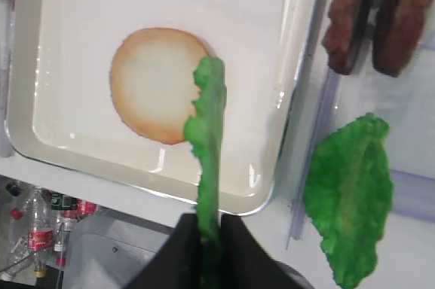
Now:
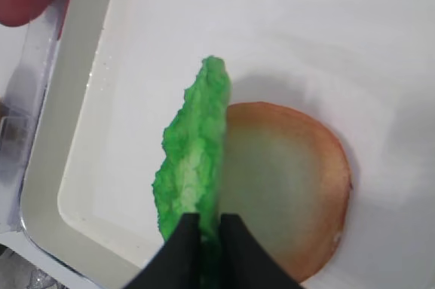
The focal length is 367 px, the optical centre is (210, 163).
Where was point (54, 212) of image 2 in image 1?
[32, 136]
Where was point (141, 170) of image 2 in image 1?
[88, 91]
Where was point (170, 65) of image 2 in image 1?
[95, 15]
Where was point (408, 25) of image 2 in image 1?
out of view
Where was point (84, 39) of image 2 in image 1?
[31, 6]
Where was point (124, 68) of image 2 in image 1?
[63, 23]
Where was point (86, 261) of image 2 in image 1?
[62, 159]
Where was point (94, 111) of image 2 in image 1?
[47, 57]
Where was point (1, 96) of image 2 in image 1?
out of view
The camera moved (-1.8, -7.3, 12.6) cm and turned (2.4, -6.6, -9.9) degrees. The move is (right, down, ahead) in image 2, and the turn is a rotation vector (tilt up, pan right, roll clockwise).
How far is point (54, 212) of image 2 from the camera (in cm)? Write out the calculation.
In image 1: (32, 136)
Lens distortion: small
Corrected for the turn = (32, 136) rotated by (-2.4, 6.6, 9.9) degrees = (88, 127)
Shift in y = 127 − 212 = -85 px
Pixels from centre = 127 − 163 = -36 px
Depth = (focal length × move down − pixels from centre × move ahead) ÷ shift = (367 × (-7.3) − (-36) × 12.6) ÷ (-85) = (-2679.1 − (-453.6)) ÷ (-85) = -2225.5 ÷ (-85) = 26.2 cm
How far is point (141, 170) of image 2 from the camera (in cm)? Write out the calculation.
In image 1: (88, 91)
Lens distortion: small
Corrected for the turn = (88, 91) rotated by (-2.4, 6.6, 9.9) degrees = (146, 93)
Shift in y = 93 − 170 = -77 px
Pixels from centre = 93 − 163 = -70 px
Depth = (focal length × move down − pixels from centre × move ahead) ÷ shift = (367 × (-7.3) − (-70) × 12.6) ÷ (-77) = (-2679.1 − (-882)) ÷ (-77) = -1797.1 ÷ (-77) = 23.3 cm
